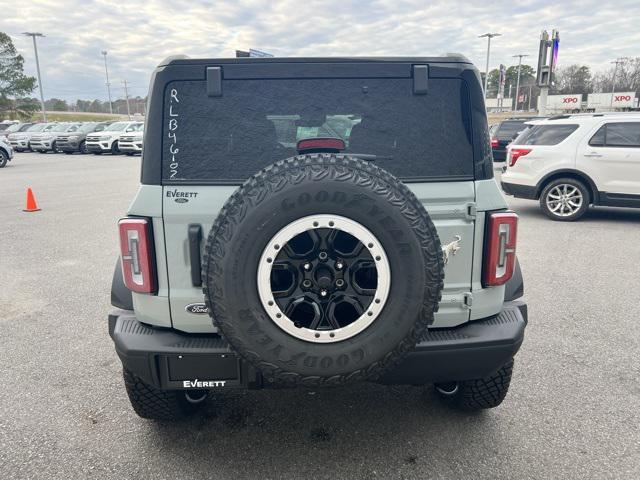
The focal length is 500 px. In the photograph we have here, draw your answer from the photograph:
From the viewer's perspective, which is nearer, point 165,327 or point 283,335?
point 283,335

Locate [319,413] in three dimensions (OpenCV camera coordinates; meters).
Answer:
(0.00, 1.05, 3.01)

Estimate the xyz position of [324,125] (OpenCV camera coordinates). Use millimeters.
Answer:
(22, -567, 2455)

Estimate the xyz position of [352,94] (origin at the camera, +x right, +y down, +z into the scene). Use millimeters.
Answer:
(158, -707, 2408)

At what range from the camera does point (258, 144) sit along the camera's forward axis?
7.86ft

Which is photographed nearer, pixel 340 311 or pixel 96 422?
pixel 340 311

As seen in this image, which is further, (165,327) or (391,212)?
(165,327)

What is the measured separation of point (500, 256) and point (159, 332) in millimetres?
1730

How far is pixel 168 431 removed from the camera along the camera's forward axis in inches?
112

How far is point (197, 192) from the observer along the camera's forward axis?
232cm

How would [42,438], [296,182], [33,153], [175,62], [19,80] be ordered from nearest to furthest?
[296,182], [175,62], [42,438], [33,153], [19,80]

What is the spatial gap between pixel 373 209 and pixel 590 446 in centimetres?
190

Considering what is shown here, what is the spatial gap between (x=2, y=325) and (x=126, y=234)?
9.83 feet

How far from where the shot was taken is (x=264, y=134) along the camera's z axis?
7.87 ft

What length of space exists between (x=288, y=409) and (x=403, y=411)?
705mm

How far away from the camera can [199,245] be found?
2293 mm

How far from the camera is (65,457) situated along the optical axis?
2.61m

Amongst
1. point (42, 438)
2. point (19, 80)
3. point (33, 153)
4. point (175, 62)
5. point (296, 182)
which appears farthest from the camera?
point (19, 80)

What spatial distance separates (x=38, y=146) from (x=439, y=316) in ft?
107

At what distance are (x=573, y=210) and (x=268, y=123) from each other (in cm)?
803

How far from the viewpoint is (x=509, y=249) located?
2.49m

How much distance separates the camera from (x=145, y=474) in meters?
2.48

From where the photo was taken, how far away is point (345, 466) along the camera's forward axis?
2541 mm
